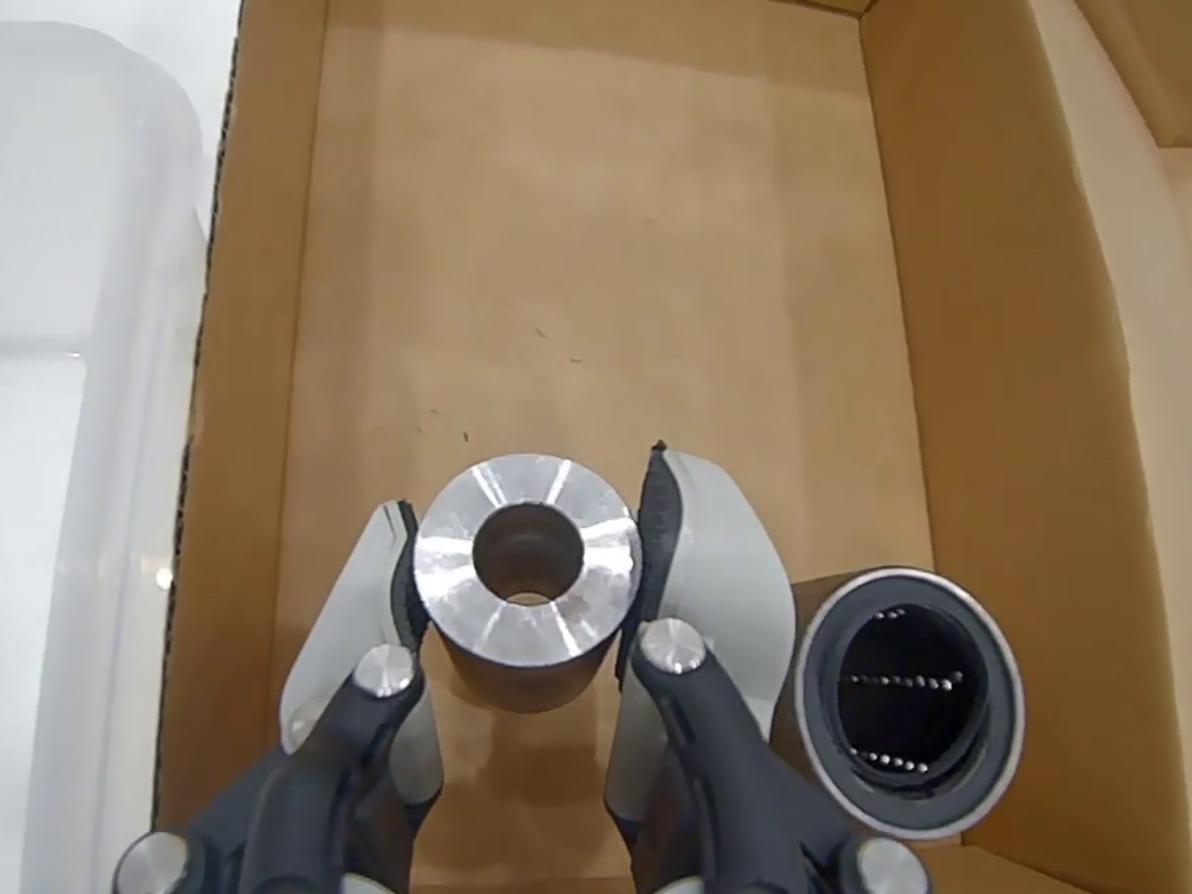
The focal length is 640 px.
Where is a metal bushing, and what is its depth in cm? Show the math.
Position in the image: (468, 612)
Edge pixels: (436, 625), (634, 526)
Size in pixels = √((634 - 436)² + (625 - 526)²) = 221 px
Real size ≈ 3.6 cm
Depth = focal length × real size / size in pixels = 640 × 3.6 / 221 = 10.4 cm
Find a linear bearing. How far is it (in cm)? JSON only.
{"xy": [902, 697], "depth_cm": 13.9}
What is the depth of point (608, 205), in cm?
20.9
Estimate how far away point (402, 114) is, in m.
0.204
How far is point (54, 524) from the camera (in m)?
0.168
